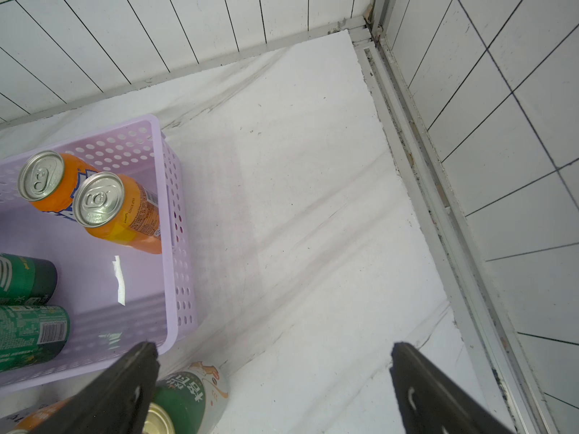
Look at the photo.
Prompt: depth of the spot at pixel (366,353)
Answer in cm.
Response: The spot at pixel (366,353) sits 27.8 centimeters from the camera.

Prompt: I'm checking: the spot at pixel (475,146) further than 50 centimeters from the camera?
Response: no

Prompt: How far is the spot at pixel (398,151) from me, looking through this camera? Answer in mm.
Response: The range from the camera to the spot at pixel (398,151) is 350 millimeters.

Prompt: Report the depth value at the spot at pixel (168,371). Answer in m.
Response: The camera is separated from the spot at pixel (168,371) by 0.283 meters.

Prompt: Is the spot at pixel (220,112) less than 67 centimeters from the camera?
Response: yes

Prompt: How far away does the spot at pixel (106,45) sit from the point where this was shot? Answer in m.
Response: The spot at pixel (106,45) appears at a camera distance of 0.377 meters.

